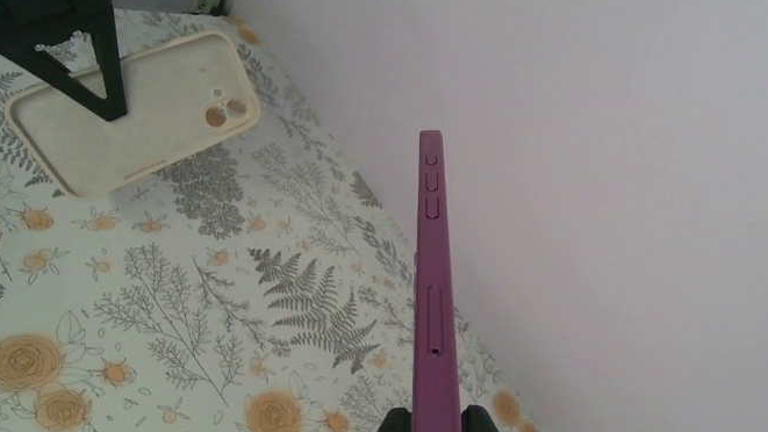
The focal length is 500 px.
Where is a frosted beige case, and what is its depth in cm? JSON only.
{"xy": [193, 105], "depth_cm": 36.3}
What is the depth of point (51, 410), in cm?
32.3
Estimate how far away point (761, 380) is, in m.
0.424
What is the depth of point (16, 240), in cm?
36.4
